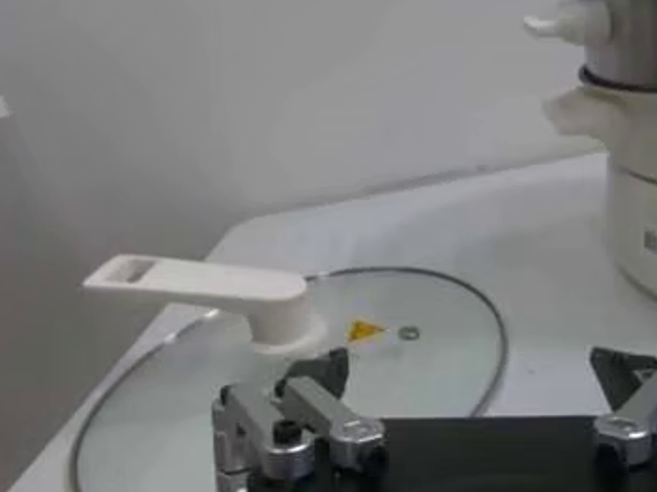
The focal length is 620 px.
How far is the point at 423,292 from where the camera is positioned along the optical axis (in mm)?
494

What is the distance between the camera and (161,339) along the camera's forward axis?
1.819ft

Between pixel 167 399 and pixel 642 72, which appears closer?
pixel 642 72

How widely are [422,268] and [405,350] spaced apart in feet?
0.438

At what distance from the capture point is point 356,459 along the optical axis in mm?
154

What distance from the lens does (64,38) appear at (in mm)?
786

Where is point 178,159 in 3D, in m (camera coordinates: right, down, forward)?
(-0.185, -0.110, 0.825)

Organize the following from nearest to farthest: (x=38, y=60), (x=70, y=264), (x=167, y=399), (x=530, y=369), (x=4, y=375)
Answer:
(x=530, y=369) → (x=167, y=399) → (x=38, y=60) → (x=70, y=264) → (x=4, y=375)

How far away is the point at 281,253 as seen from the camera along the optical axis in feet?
2.228

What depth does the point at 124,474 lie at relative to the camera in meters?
0.390

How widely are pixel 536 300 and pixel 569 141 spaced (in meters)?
0.353

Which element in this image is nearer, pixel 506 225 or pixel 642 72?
pixel 642 72

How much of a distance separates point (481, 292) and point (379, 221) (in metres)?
0.244

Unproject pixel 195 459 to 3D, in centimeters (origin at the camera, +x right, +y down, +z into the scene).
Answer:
(-7.5, 12.4, 38.3)

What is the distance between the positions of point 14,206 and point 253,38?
1.325 feet

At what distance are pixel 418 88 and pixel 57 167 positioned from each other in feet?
1.566

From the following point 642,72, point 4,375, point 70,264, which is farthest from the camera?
point 4,375

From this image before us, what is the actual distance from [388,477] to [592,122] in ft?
0.950

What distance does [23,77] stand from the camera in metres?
0.816

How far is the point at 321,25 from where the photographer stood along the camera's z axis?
0.720 metres

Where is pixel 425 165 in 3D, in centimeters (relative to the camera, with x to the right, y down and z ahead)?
(12.4, -10.1, 76.6)

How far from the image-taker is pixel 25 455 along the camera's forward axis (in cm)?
108.4

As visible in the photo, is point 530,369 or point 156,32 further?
point 156,32
